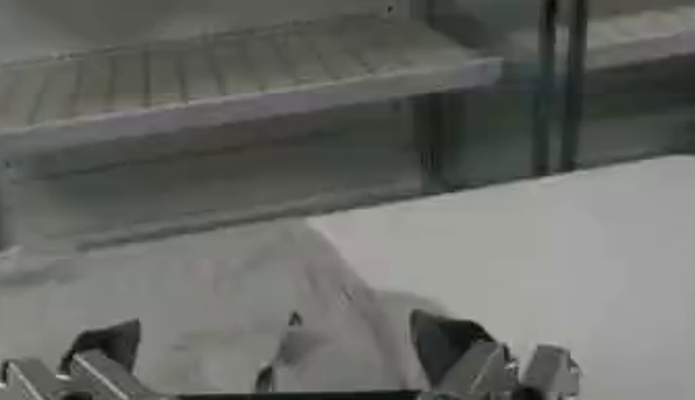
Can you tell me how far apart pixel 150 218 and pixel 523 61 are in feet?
2.616

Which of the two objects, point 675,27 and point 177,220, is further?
point 177,220

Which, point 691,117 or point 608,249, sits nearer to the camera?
point 608,249

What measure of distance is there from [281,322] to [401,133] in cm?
110.0

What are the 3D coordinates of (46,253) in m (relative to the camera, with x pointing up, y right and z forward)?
(-0.038, -0.209, 0.455)

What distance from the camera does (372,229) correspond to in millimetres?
486

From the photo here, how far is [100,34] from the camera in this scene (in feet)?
4.133

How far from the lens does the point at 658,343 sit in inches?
14.25

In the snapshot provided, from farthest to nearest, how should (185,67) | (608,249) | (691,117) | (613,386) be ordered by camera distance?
(691,117) > (185,67) > (608,249) > (613,386)

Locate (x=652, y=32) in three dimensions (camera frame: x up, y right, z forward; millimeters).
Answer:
(274, 492, 1180)

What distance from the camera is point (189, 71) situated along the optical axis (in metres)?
1.122

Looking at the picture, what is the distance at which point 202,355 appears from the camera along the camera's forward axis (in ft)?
1.195

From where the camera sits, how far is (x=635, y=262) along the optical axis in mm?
432

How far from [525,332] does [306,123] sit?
1067 millimetres

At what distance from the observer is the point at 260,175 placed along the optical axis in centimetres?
142.3

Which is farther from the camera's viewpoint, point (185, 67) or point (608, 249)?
point (185, 67)

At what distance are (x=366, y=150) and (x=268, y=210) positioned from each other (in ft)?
0.790

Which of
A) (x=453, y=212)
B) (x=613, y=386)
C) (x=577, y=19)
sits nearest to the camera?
(x=613, y=386)

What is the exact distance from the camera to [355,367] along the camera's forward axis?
0.352 m

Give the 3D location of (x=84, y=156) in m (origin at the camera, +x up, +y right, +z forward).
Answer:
(0.087, -0.529, 1.324)

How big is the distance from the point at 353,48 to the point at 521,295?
32.86 inches

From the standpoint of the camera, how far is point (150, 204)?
1.392 meters

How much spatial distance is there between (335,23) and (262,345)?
1057 mm
